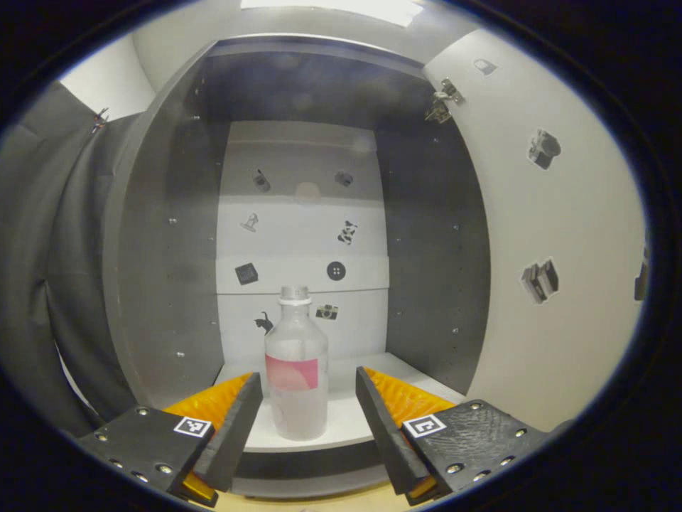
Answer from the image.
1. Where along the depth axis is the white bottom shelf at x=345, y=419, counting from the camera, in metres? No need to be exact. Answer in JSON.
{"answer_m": 0.23}
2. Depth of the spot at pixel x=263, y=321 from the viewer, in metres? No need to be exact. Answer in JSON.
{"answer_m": 0.43}
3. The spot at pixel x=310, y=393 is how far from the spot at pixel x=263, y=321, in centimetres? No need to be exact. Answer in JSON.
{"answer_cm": 28}
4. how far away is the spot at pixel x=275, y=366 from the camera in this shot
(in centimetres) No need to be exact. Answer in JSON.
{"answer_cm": 18}
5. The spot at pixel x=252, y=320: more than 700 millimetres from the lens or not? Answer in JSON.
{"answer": false}
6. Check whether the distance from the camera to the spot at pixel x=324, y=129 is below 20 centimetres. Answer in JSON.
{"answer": false}
